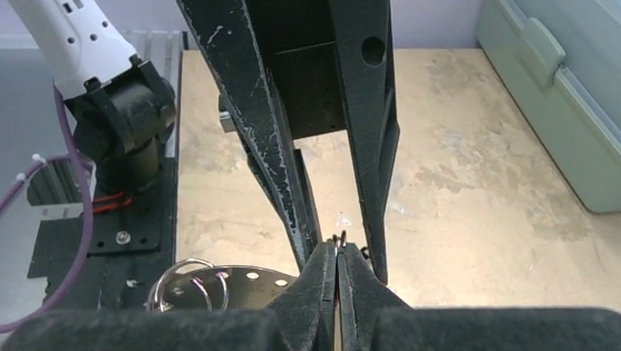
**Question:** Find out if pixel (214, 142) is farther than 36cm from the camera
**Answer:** yep

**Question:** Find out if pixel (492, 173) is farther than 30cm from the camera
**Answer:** yep

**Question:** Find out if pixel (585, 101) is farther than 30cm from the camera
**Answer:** yep

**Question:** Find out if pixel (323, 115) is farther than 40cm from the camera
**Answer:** nope

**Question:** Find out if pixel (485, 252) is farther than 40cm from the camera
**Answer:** yep

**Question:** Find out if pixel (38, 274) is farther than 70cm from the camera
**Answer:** nope

